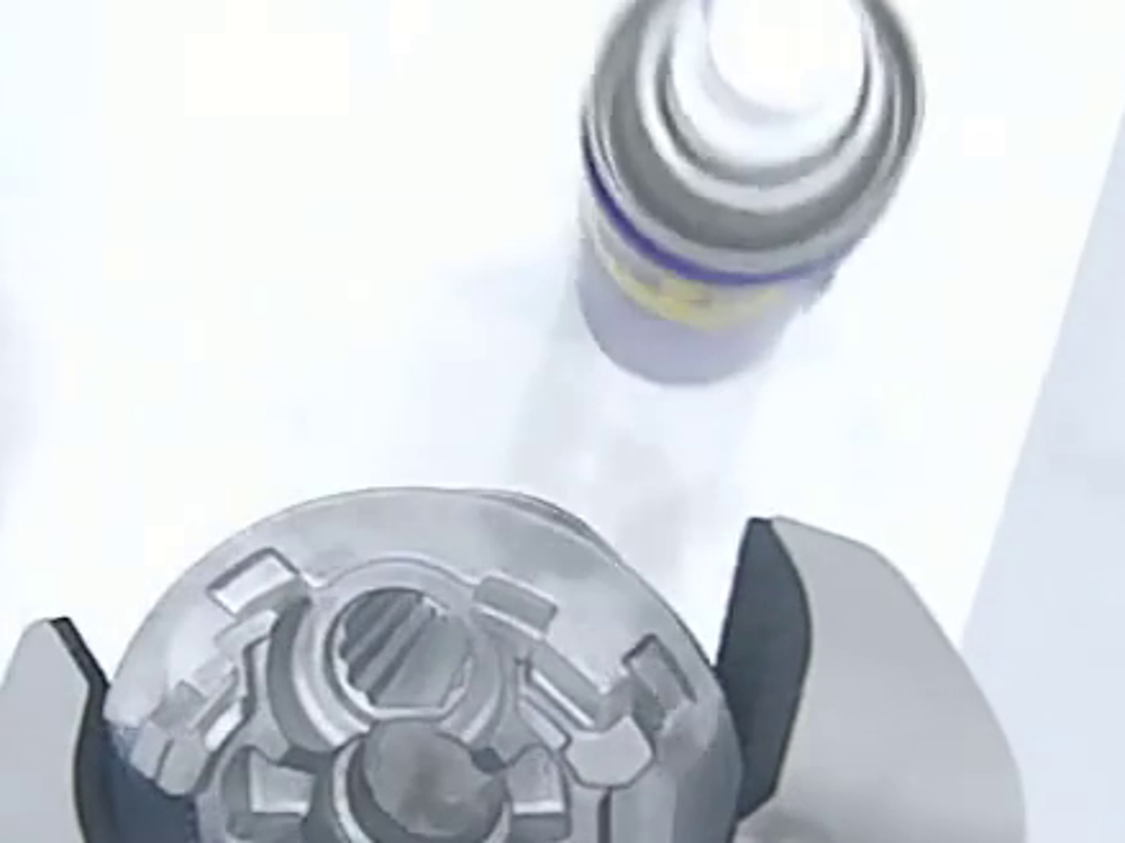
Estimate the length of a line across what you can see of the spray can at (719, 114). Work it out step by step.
Physical span ≈ 4.3 cm
Edges: (614, 21), (863, 242)
Span in the image = sqrt((863 - 614)^2 + (242 - 21)^2) = 333 px
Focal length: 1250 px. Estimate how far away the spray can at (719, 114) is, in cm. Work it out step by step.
Depth = focal length * physical span / span in the image = 1250 * 4.3 / 333 = 16.1 cm
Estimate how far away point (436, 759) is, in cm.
10.1
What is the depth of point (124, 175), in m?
0.261
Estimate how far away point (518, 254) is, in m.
0.253
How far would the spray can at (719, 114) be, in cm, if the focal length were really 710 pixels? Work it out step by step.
Depth = focal length * physical span / span in the image = 710 * 4.3 / 333 = 9.2 cm
